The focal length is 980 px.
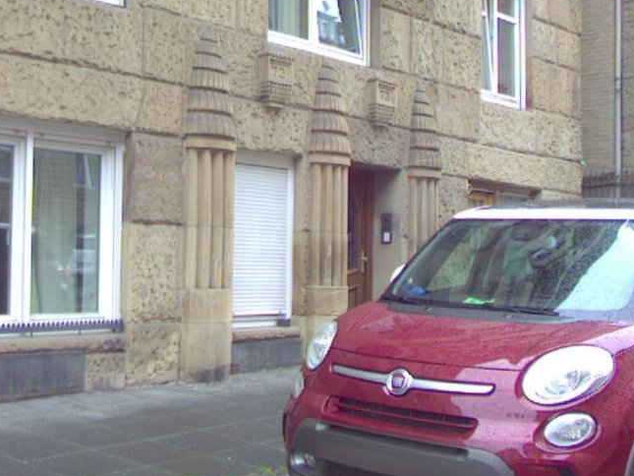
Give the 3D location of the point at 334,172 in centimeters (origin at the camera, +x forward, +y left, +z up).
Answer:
(1046, -15, 66)

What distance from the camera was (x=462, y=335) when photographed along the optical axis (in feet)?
15.6

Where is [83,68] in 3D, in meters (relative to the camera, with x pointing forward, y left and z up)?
(7.85, 1.91, 1.35)

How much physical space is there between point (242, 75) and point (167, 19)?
1077 mm

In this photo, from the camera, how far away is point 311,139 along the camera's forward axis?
408 inches

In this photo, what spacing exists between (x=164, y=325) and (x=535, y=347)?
4663 millimetres

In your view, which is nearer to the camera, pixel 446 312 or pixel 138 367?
pixel 446 312

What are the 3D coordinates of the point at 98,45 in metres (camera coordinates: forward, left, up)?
(7.99, 1.81, 1.56)

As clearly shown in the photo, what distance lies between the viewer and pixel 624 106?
732 inches

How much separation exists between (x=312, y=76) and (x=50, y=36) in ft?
11.4

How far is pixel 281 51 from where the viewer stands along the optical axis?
9.76 meters

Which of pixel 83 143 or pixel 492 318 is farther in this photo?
pixel 83 143

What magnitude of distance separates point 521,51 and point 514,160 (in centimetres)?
164

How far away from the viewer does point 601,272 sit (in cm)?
747

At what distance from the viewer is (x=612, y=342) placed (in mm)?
4681

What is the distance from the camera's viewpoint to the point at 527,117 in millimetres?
14270

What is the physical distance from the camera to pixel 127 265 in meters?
8.41

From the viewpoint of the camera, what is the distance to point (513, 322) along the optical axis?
4833 millimetres

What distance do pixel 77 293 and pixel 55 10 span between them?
8.25 feet

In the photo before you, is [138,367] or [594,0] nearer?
[138,367]

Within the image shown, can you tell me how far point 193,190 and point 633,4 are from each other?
1213cm

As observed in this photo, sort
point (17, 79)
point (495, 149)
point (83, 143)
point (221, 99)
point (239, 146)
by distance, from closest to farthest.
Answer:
point (17, 79)
point (83, 143)
point (221, 99)
point (239, 146)
point (495, 149)

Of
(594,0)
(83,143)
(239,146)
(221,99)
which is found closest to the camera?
(83,143)
